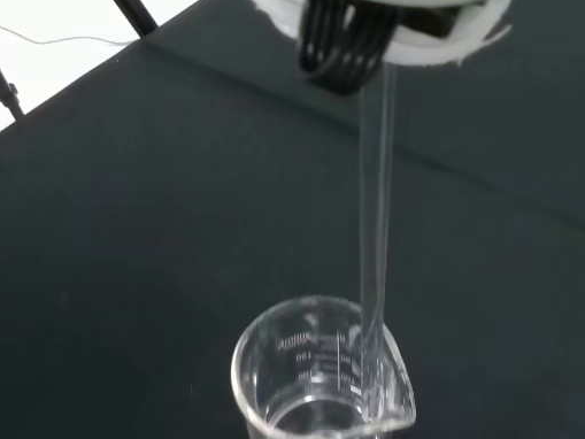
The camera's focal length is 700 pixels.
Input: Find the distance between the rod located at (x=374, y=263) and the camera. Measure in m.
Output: 0.427 metres
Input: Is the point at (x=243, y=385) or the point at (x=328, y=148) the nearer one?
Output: the point at (x=243, y=385)
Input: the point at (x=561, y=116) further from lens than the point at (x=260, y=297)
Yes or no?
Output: yes
